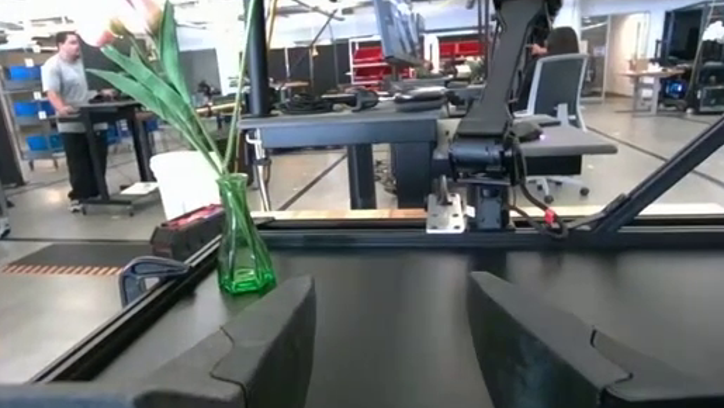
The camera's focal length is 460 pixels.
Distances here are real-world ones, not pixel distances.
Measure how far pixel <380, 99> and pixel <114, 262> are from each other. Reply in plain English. It comes to 2449mm.
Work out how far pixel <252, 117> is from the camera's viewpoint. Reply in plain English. Roughly 1035mm.
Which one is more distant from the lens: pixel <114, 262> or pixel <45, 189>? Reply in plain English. I'd go with pixel <45, 189>.
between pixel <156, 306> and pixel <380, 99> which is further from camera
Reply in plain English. pixel <380, 99>
